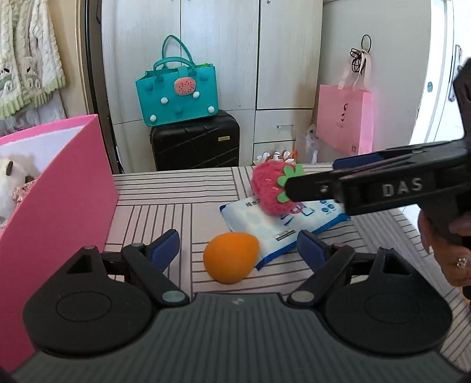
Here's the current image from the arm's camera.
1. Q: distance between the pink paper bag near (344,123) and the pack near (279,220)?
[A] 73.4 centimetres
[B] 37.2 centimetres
[A] 73.4 centimetres
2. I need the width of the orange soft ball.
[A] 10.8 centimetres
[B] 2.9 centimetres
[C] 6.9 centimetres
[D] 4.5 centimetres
[D] 4.5 centimetres
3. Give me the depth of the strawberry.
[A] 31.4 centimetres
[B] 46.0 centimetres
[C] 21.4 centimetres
[C] 21.4 centimetres
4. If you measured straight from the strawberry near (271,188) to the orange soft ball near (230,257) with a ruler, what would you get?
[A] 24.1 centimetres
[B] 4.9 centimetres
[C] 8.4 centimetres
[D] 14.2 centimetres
[C] 8.4 centimetres
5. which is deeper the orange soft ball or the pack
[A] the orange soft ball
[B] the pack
[B] the pack
